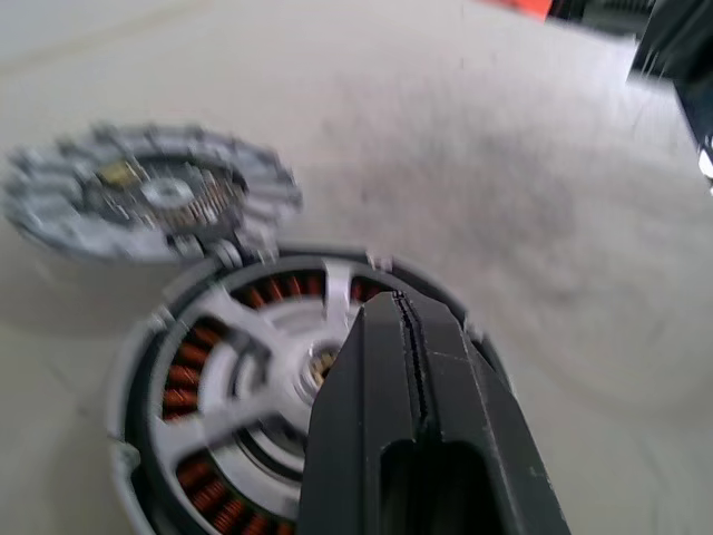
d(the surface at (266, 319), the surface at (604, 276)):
5.4 inches.
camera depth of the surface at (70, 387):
4.5 inches.
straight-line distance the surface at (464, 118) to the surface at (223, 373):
8.2 inches.
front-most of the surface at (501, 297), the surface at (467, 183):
The surface at (501, 297).
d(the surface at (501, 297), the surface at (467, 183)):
2.8 inches.
